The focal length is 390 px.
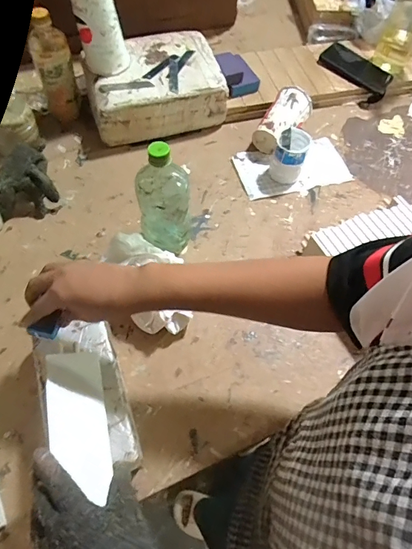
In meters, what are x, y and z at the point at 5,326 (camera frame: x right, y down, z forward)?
(-0.310, 0.080, 0.603)

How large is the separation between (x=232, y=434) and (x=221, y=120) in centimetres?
63.9

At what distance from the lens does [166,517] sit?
115.2cm

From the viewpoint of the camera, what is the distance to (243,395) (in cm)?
55.5

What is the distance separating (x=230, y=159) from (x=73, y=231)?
35.0 centimetres

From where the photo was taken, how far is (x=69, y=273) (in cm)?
41.7

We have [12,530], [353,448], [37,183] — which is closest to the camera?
[353,448]

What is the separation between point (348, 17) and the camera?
101.5 centimetres

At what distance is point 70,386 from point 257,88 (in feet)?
2.410

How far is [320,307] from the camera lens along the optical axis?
1.314 feet

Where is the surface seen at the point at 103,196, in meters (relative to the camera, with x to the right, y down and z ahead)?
(-0.197, -0.149, 0.748)

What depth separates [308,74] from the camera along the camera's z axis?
37.22 inches

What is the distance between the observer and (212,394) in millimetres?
556

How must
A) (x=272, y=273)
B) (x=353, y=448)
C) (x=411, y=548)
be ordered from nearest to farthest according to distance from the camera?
(x=411, y=548) < (x=353, y=448) < (x=272, y=273)

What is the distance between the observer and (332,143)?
84.8cm

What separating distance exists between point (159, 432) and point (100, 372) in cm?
11.7

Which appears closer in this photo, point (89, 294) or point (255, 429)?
point (89, 294)

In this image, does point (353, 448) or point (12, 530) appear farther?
point (12, 530)

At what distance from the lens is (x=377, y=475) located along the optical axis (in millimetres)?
221

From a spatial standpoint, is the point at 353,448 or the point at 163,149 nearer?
the point at 353,448

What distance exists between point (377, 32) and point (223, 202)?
2.136ft

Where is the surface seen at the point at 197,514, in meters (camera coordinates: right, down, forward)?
(-0.023, 0.680, 1.103)

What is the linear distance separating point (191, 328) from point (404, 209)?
0.425 metres
